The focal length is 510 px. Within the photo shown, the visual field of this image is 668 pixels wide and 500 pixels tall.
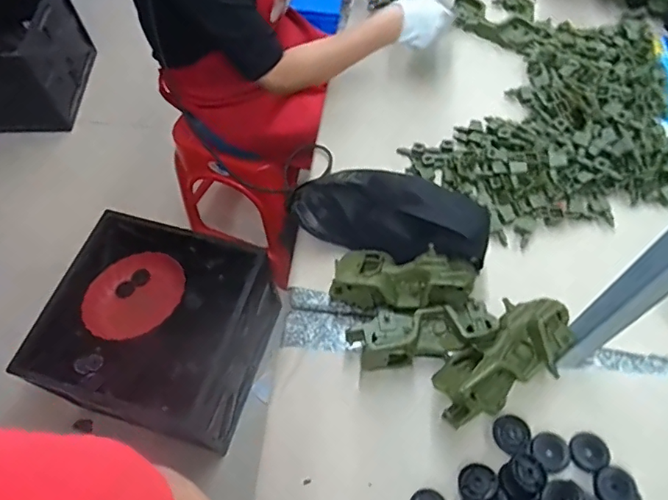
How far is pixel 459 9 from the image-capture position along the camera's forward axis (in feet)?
3.269

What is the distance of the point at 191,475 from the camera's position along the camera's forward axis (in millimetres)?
1297

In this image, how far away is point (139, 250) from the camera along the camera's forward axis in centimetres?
127.9

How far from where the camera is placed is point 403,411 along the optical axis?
64.0 centimetres

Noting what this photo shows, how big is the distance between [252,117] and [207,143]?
0.144 metres

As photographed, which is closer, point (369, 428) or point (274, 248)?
point (369, 428)

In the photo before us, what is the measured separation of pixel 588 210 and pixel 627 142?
130 mm

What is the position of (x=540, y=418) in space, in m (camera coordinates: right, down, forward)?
(0.257, 0.209, 0.632)

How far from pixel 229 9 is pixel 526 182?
530 millimetres

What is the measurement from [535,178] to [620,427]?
364 millimetres

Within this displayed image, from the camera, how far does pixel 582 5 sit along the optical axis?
3.387 ft

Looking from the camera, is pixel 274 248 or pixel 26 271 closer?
pixel 274 248

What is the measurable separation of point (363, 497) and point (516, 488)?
17.5cm

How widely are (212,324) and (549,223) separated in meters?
0.807

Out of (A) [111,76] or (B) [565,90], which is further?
(A) [111,76]

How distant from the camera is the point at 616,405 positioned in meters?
0.646

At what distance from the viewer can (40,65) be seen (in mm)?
1793

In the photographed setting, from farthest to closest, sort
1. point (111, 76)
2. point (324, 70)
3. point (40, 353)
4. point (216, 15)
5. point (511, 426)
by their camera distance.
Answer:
point (111, 76), point (40, 353), point (324, 70), point (216, 15), point (511, 426)

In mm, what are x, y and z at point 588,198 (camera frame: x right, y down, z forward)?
(388, -78, 773)

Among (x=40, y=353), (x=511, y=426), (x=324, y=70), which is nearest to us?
(x=511, y=426)

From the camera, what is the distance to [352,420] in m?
0.639

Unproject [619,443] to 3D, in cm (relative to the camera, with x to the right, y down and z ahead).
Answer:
(35.2, 23.8, 62.6)

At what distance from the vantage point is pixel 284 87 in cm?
88.4
